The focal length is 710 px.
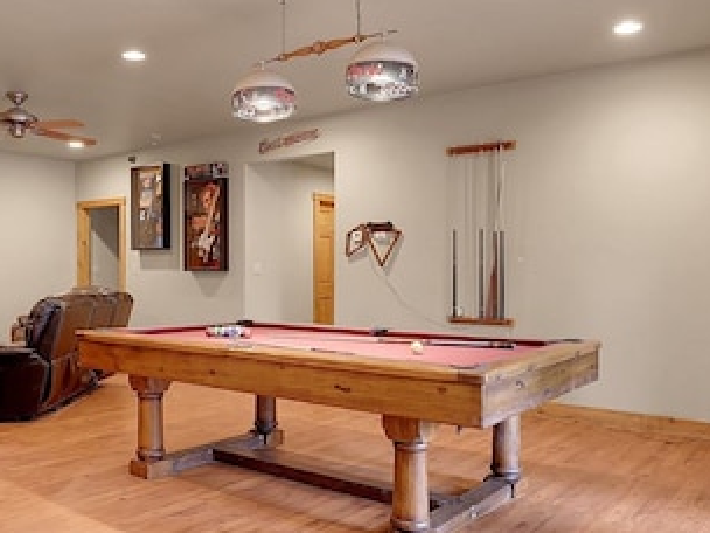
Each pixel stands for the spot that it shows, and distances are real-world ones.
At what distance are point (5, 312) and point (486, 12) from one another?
7384mm

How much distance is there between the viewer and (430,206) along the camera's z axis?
6.39 meters

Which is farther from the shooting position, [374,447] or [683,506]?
[374,447]

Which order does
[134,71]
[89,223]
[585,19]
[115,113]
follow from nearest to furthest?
[585,19], [134,71], [115,113], [89,223]

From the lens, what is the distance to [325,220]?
9.50 m

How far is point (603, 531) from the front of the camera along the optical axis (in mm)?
3254

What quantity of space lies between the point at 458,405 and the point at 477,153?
152 inches

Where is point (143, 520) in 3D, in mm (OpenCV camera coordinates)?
(-996, 1189, 3196)

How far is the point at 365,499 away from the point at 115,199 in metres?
6.91

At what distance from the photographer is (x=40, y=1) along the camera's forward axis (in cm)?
402

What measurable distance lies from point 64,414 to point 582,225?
4.36 metres

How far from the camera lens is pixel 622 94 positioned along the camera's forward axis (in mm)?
5492

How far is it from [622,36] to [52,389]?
15.7 ft

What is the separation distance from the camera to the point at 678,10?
4.43 metres

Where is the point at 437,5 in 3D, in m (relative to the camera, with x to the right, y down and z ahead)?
(0.47, -1.52, 4.26)

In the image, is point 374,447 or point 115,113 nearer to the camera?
point 374,447

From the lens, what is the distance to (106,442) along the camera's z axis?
459 cm

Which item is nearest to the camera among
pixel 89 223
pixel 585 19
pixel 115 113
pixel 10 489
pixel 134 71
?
pixel 10 489

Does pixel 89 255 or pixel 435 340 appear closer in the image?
pixel 435 340

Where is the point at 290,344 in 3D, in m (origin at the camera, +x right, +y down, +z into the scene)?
(-0.33, 0.39, 3.47)

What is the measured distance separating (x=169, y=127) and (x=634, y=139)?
4.67 metres

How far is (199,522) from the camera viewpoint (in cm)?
320

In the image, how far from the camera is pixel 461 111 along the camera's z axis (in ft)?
20.5
